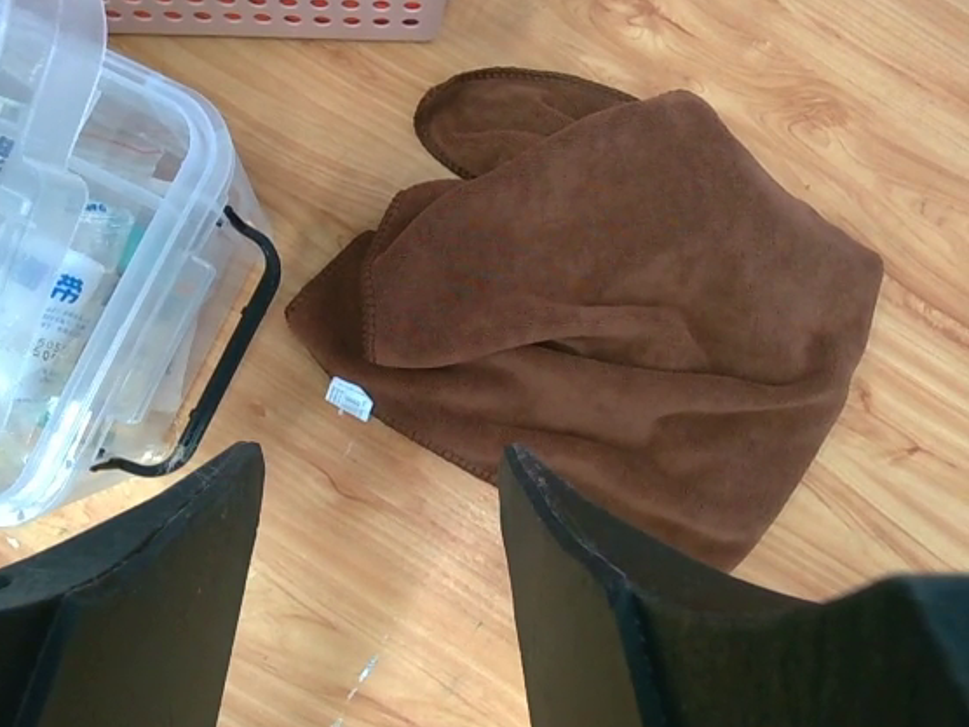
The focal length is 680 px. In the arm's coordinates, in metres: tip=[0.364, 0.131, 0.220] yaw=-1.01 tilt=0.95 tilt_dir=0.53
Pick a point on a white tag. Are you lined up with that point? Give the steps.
White tag: pixel (349, 398)
Where the gripper would land, going straight down: (375, 442)
Gap right in the image ≈ -0.013 m
Gap up in the image ≈ 0.022 m
Image right, in the arm's axes = (cos(yaw), sin(yaw)) = (cos(-1.01), sin(-1.01)) = (0.532, -0.847)
Image up, in the arm's axes = (-sin(yaw), cos(yaw)) = (0.847, 0.532)
Move = gap right * image right + gap up * image up = -0.013 * (0.532, -0.847) + 0.022 * (0.847, 0.532) = (0.012, 0.023) m
Goal = tip + move = (0.364, 0.131) + (0.012, 0.023) = (0.376, 0.154) m
Length of the move = sqrt(0.012^2 + 0.023^2) = 0.026 m
Lined up (within 0.02 m)? 0.026 >= 0.02, so no
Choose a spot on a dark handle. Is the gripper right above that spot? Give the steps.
Dark handle: pixel (260, 302)
Where the gripper would land, going straight down: (375, 442)
Gap right in the image ≈ -0.048 m
Gap up in the image ≈ 0.059 m
Image right, in the arm's axes = (cos(yaw), sin(yaw)) = (cos(-1.01), sin(-1.01)) = (0.532, -0.847)
Image up, in the arm's axes = (-sin(yaw), cos(yaw)) = (0.847, 0.532)
Move = gap right * image right + gap up * image up = -0.048 * (0.532, -0.847) + 0.059 * (0.847, 0.532) = (0.024, 0.072) m
Goal = tip + move = (0.364, 0.131) + (0.024, 0.072) = (0.388, 0.203) m
Length of the move = sqrt(0.024^2 + 0.072^2) = 0.076 m
Lined up (within 0.02 m)? 0.076 >= 0.02, so no
